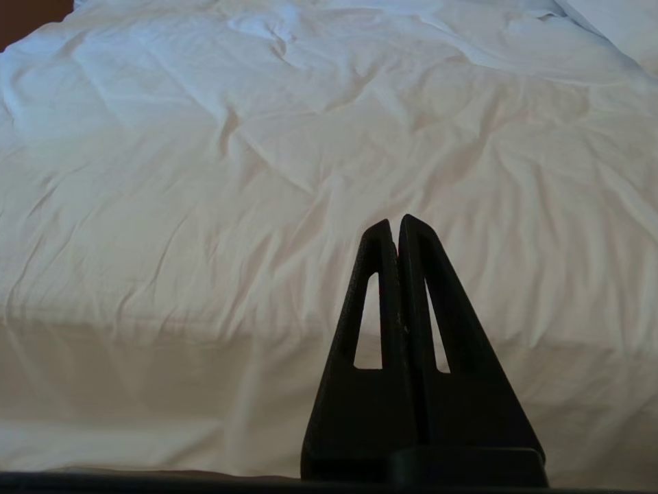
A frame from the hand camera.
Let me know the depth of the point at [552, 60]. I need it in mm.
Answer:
651 millimeters
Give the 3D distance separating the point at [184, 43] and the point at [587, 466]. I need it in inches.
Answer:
32 inches
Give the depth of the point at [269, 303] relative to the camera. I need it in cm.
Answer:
37 centimeters
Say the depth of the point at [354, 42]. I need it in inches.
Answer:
29 inches
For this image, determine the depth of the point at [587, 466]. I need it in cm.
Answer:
40 centimeters
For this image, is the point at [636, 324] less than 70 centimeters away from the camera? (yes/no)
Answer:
yes
